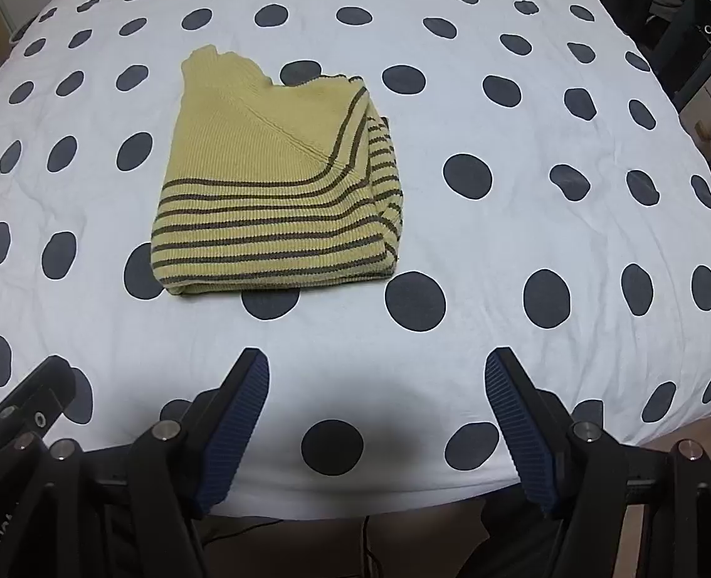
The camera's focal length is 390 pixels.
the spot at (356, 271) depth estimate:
35.0 cm.
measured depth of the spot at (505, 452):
34.6 cm.
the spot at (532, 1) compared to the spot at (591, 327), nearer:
The spot at (591, 327).
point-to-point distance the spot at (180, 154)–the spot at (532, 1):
75.4 cm.
